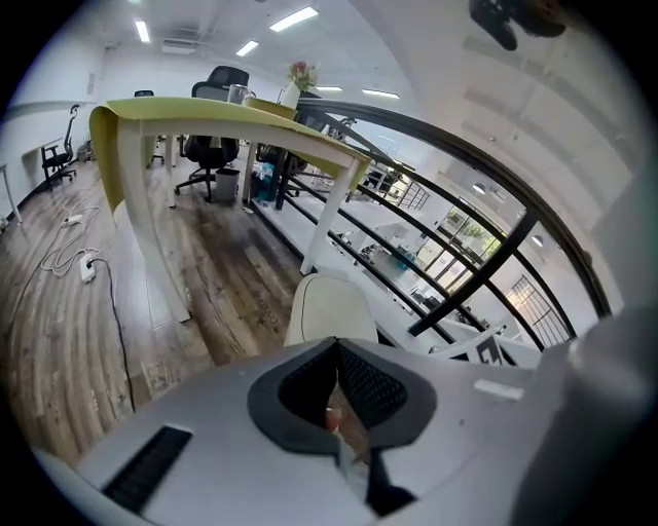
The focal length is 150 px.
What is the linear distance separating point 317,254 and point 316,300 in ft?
1.792

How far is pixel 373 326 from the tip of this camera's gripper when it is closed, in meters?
0.321

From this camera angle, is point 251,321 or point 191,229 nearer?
point 251,321

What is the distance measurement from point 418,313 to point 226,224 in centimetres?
144.4

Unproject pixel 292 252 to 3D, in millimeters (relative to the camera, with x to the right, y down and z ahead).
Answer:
(-281, -75, 1099)

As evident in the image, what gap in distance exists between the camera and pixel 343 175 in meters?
0.615

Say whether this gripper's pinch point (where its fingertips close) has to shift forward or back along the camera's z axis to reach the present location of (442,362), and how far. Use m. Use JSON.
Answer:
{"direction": "back", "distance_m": 0.051}

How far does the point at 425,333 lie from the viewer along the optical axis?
0.865 metres

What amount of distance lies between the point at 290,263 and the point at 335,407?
2.774 feet

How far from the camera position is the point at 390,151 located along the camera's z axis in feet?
13.382

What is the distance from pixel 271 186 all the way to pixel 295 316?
51.48 inches

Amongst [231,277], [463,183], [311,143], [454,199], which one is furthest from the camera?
[463,183]

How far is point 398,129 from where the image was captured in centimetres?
55.9

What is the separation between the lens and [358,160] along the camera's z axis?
0.578 metres

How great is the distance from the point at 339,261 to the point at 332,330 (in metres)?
0.767

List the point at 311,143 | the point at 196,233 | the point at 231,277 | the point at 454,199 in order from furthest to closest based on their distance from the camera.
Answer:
the point at 196,233, the point at 231,277, the point at 454,199, the point at 311,143

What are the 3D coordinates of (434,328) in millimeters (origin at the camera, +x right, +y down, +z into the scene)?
(556, 356, 719)

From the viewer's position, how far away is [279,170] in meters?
1.179

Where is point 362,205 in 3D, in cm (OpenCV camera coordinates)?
(52.8, -97.6, 256.1)

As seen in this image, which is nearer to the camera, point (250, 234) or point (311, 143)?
point (311, 143)

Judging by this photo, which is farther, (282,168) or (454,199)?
(282,168)

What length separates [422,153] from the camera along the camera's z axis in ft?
12.326

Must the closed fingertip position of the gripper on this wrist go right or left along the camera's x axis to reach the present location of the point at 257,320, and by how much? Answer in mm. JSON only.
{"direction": "left", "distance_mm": 355}

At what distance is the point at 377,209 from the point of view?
2873 mm

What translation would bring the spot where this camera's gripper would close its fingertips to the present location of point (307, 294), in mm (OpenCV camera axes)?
(-69, 28, 283)

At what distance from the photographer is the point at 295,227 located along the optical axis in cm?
120.2

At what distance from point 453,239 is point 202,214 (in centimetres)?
753.0
